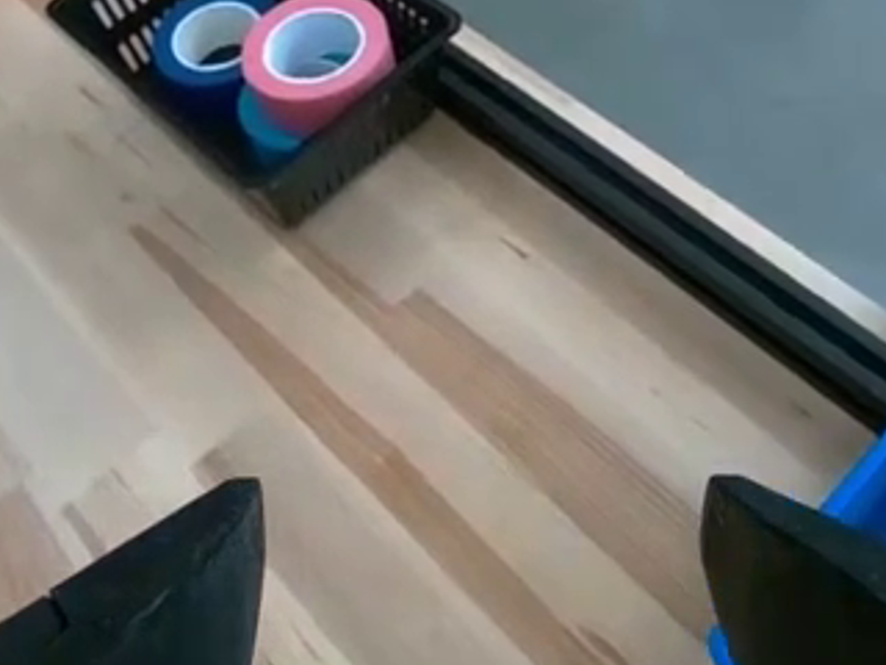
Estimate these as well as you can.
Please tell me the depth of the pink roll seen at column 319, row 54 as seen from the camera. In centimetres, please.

Close to 38.4 centimetres.

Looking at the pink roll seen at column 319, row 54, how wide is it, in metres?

Somewhere near 0.062 metres.

